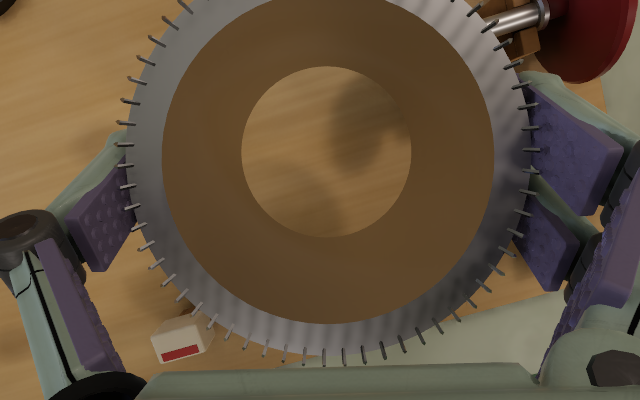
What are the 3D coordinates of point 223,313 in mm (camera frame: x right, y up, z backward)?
(-28, -33, -115)

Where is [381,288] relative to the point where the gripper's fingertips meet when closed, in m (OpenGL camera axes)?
(0.019, -0.046, -0.003)

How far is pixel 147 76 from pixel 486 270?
0.356 ft

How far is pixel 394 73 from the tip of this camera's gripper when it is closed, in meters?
0.061

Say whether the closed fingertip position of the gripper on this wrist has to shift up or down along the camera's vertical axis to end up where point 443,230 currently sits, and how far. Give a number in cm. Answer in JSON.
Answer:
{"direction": "down", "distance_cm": 2.7}

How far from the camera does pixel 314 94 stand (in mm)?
283

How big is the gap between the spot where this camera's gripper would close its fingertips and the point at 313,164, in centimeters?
16.1

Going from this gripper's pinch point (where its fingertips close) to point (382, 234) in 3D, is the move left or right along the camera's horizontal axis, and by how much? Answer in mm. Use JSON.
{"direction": "right", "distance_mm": 28}

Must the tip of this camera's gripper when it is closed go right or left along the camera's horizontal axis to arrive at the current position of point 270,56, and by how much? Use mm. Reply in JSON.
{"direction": "left", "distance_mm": 22}

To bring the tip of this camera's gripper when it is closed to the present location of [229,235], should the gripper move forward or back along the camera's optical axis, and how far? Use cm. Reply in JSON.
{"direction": "forward", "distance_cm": 1.8}

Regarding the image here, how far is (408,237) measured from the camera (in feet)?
0.524

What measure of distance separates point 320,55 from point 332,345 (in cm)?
12.6

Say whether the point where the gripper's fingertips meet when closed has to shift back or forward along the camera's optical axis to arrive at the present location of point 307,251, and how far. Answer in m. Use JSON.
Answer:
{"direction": "forward", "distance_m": 0.059}

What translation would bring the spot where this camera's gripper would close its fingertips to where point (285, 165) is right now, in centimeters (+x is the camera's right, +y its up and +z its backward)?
(-2.8, 0.9, -16.1)

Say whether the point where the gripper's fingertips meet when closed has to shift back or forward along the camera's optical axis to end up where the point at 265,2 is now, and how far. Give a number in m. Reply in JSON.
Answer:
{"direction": "back", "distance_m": 0.027}

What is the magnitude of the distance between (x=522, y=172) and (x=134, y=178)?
0.108 m

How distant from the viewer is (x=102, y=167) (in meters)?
0.106

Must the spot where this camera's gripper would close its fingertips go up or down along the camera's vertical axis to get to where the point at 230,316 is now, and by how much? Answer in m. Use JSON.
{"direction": "down", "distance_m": 0.051}

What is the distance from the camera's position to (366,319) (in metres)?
0.115

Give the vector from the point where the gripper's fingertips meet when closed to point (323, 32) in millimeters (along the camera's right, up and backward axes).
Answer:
(-1, 44, -12)
